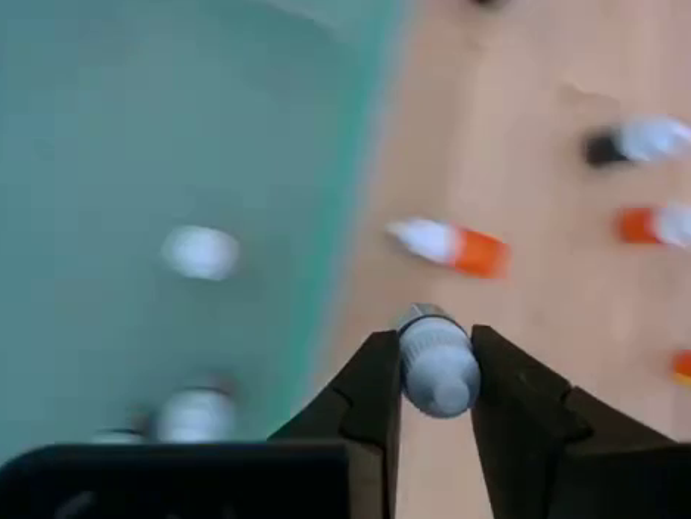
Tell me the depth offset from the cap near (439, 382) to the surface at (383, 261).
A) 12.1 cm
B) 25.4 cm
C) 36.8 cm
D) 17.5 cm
A
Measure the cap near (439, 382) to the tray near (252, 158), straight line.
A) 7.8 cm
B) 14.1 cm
B
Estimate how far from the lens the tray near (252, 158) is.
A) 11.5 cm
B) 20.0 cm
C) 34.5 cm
B
